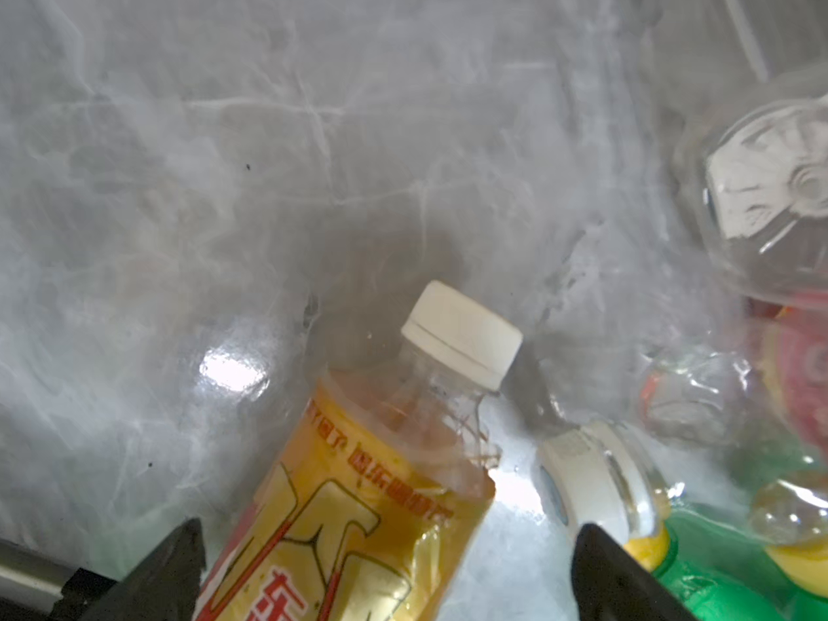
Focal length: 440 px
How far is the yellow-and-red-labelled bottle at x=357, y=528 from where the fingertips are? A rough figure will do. 1 cm
